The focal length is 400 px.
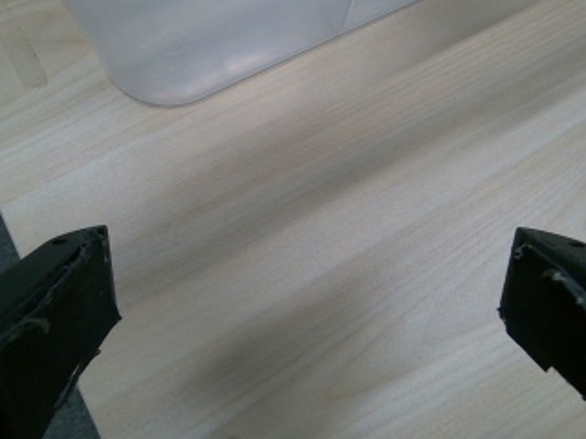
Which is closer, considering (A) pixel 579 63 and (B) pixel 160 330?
(B) pixel 160 330

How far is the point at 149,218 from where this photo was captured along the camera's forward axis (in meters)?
0.147

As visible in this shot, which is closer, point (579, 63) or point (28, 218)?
point (28, 218)

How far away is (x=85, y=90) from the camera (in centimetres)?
15.6

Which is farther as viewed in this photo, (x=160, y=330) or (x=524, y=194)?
(x=524, y=194)

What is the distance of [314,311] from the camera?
146mm

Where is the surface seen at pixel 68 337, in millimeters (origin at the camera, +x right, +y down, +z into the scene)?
(-42, 22, 72)

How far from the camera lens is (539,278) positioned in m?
0.080

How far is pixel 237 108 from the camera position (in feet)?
0.527

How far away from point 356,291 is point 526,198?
0.080 m

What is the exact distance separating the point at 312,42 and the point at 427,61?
0.165 ft

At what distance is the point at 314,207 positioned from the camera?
0.154 m

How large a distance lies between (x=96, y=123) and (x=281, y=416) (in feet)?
0.429

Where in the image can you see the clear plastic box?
[204, 46]

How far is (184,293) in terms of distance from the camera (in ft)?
0.468

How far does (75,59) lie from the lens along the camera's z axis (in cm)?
15.9

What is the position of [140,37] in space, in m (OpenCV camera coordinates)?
(-0.065, -0.077, 0.164)

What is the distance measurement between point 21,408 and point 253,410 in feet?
0.295
